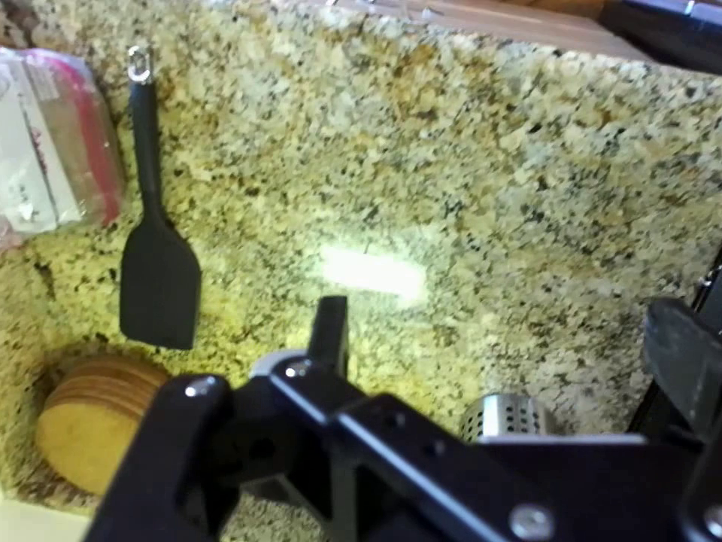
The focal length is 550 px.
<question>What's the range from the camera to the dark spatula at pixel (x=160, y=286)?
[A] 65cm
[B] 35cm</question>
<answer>[A] 65cm</answer>
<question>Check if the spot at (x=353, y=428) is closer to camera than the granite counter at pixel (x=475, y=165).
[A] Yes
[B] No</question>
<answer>[A] Yes</answer>
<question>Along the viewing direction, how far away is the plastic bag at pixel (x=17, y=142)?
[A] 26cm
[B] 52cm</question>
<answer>[B] 52cm</answer>
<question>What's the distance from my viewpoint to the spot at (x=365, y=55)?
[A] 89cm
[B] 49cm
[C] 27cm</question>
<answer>[B] 49cm</answer>
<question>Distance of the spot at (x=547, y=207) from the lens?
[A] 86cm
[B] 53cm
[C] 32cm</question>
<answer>[B] 53cm</answer>
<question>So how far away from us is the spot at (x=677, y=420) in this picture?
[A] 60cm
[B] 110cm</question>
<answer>[A] 60cm</answer>
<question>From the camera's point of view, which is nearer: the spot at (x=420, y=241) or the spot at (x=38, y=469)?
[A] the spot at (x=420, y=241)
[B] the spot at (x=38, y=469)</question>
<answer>[A] the spot at (x=420, y=241)</answer>
